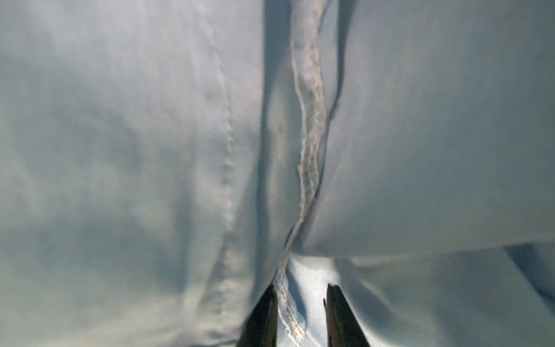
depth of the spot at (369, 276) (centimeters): 8.1
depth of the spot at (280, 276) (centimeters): 9.5
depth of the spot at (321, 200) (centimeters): 7.8
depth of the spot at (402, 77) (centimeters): 5.6
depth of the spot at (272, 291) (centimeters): 9.4
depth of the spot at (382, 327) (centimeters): 8.2
